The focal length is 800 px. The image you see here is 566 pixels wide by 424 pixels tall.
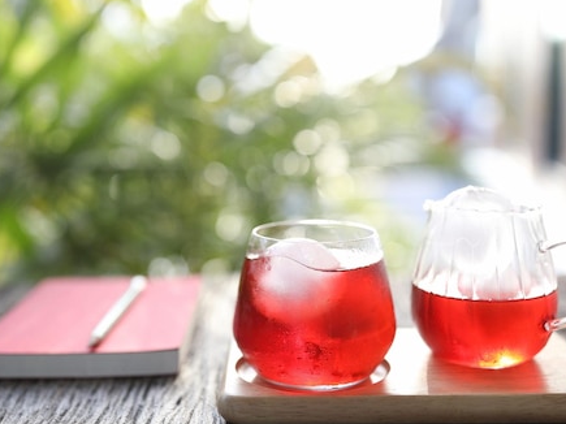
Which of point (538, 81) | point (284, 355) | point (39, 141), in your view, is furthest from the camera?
point (538, 81)

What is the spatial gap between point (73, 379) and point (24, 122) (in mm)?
1255

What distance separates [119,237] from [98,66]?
0.44m

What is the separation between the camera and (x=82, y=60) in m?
1.81

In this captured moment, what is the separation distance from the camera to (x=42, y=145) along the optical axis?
179 centimetres

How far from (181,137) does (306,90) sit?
32cm

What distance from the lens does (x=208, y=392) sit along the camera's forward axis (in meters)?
0.65

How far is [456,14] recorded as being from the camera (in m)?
5.50

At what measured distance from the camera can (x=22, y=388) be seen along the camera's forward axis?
0.66 m

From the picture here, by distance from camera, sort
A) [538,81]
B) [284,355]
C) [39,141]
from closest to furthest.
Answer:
[284,355] → [39,141] → [538,81]

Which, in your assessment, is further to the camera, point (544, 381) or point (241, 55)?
point (241, 55)

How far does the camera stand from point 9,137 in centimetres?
185

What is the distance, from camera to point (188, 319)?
77 cm

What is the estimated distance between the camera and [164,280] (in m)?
0.92

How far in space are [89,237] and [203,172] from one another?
30 centimetres

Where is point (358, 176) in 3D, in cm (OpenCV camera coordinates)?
(19, -9, 203)

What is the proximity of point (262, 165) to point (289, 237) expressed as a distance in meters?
1.24

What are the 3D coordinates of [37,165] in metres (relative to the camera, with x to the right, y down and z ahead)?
(-0.54, -0.10, 1.78)

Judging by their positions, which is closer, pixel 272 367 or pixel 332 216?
pixel 272 367

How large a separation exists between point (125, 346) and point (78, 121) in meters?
1.20

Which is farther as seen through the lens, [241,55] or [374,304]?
[241,55]

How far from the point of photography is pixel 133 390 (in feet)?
2.15

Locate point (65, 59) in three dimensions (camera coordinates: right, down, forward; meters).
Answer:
(-0.46, -0.32, 1.70)
